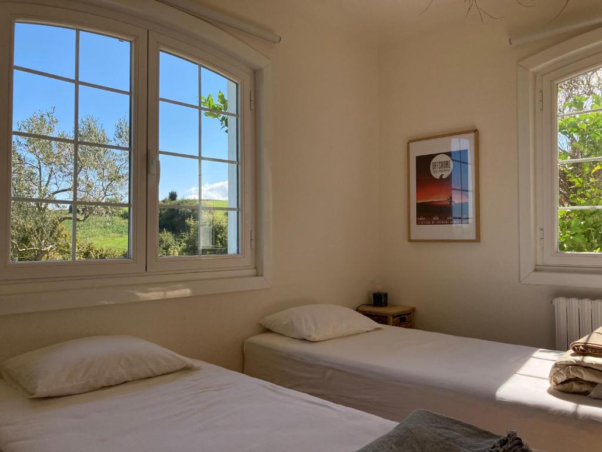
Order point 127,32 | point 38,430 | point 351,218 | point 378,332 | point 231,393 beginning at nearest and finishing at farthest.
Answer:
point 38,430, point 231,393, point 127,32, point 378,332, point 351,218

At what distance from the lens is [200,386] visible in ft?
6.51

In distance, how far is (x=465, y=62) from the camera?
3691 mm

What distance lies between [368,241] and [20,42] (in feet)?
9.43

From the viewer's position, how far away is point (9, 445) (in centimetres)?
142

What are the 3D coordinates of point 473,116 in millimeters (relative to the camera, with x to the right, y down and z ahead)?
(1341, -848, 3637)

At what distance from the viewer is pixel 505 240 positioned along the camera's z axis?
3449mm

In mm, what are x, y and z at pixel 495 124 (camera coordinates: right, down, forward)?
(1464, -762, 3514)

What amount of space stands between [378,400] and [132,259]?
1.49 meters

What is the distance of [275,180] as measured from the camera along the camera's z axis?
130 inches

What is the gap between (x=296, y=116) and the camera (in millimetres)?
3467

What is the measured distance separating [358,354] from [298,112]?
6.04ft

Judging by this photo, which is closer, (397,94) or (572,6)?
(572,6)

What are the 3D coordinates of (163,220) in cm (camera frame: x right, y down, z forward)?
(-80, -3, 273)

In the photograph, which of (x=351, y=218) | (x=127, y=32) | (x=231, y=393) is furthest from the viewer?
(x=351, y=218)

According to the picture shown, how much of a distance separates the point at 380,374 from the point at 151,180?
5.32 ft

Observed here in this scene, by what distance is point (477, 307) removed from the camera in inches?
141

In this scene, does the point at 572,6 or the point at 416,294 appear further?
the point at 416,294

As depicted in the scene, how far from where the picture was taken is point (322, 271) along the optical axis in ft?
12.0

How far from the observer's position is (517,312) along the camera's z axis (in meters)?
3.38

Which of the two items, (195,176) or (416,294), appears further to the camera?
(416,294)

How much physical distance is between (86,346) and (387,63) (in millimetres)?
3382

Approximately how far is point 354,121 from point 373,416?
2.78 m
